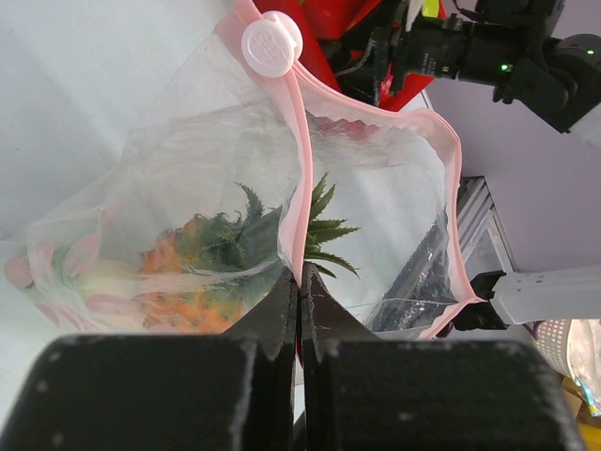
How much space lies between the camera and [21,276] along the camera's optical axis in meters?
0.303

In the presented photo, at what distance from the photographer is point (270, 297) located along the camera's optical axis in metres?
0.107

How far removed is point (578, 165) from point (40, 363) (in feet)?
2.683

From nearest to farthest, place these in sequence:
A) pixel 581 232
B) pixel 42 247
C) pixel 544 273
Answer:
pixel 42 247, pixel 544 273, pixel 581 232

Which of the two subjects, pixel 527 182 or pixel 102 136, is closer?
pixel 102 136

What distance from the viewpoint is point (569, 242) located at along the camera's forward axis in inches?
29.78

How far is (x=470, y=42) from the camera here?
0.350 metres

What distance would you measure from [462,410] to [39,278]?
0.351 meters

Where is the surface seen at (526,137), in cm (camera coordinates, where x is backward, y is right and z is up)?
(-68.0, 42.2, 15.2)

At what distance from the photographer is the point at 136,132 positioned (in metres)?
0.353

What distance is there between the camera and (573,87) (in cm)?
31.0

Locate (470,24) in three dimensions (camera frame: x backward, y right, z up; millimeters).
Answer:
(-348, 163, 184)

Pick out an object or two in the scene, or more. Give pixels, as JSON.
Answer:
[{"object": "white slider", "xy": [271, 44]}]

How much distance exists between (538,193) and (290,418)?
82.9 cm

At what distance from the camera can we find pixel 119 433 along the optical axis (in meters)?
0.030

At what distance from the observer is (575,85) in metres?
0.309

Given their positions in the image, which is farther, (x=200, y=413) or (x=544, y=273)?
(x=544, y=273)

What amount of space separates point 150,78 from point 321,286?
13.11 inches
